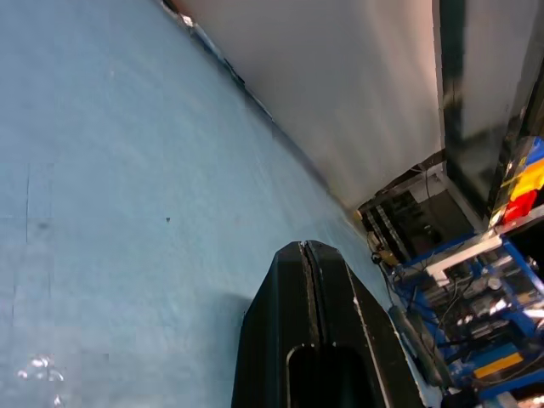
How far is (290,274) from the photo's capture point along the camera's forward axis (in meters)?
0.076

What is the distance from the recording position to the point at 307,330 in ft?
0.220

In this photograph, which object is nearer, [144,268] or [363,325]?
[363,325]

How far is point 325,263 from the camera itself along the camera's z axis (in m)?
0.075

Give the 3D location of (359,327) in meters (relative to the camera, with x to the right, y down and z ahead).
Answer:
(0.017, 0.024, 0.066)

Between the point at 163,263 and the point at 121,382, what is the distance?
0.150 feet

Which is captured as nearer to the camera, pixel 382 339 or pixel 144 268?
pixel 382 339

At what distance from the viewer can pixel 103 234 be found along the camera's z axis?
15.9 centimetres

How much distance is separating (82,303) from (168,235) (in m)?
0.043

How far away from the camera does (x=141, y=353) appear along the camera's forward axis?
0.139 meters

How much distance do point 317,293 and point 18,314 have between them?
10.2cm

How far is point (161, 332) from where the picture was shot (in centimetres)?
15.3

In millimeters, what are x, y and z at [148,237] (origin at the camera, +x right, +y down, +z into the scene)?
(-55, 14, 148)

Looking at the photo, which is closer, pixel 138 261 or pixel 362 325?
pixel 362 325

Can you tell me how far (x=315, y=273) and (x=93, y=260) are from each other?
112 mm

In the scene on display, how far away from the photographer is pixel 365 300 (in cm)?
7.4

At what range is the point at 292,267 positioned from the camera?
7.7 cm

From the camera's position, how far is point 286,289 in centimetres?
7.3

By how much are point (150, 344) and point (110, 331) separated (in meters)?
0.020

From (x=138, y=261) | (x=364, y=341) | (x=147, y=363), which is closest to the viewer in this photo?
(x=364, y=341)

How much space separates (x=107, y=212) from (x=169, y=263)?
5.0 cm

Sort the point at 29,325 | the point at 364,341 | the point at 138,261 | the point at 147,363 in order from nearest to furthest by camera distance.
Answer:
the point at 364,341 → the point at 29,325 → the point at 147,363 → the point at 138,261

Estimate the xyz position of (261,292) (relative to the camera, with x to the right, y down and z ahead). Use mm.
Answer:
(-3, 20, 79)
